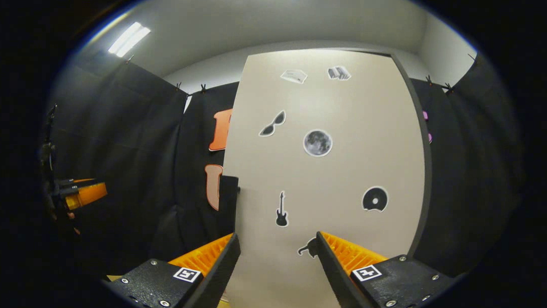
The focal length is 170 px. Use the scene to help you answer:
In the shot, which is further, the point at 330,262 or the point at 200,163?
the point at 200,163

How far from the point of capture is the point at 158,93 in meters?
0.786

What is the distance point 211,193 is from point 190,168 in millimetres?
190

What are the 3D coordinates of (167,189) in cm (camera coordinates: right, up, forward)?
(-60.7, -22.4, 76.4)

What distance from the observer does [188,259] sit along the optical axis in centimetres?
7.7

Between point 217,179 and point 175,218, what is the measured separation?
446 mm

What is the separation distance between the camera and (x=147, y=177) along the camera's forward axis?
0.717 meters

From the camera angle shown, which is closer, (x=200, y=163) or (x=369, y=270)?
(x=369, y=270)

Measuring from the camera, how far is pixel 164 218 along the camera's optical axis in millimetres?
737

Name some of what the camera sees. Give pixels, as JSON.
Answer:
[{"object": "handle", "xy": [228, 197]}]

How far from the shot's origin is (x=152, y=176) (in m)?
0.737

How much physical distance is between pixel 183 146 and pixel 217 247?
0.798 m

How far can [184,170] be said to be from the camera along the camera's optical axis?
29.57 inches

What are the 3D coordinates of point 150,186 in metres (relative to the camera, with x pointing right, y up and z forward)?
(-0.716, -0.204, 0.720)

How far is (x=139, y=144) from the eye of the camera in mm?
710

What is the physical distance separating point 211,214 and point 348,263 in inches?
30.18

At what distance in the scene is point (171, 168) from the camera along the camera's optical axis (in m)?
0.774

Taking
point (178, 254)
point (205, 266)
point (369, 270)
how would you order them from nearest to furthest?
point (369, 270), point (205, 266), point (178, 254)
